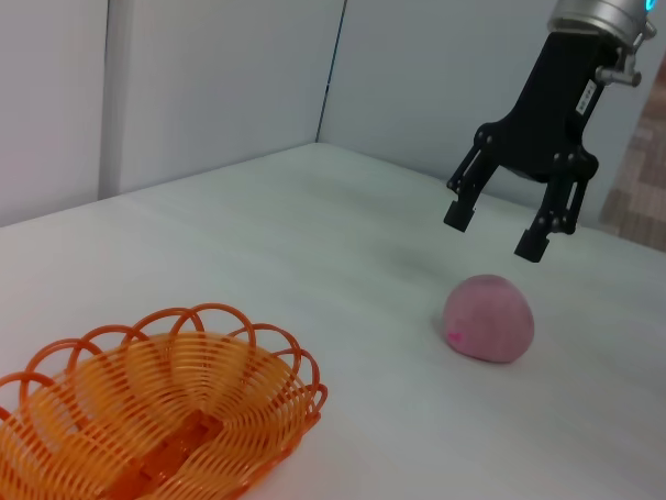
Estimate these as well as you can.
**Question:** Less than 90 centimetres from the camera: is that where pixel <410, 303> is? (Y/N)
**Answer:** Y

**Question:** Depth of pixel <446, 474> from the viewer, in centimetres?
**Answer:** About 37.3 centimetres.

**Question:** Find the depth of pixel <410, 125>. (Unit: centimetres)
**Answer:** Close to 92.1 centimetres.

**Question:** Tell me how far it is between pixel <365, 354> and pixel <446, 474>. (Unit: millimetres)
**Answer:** roughly 115 millimetres

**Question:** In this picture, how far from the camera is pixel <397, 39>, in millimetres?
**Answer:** Its depth is about 892 millimetres.

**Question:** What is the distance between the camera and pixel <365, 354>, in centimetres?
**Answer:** 46.7 centimetres.

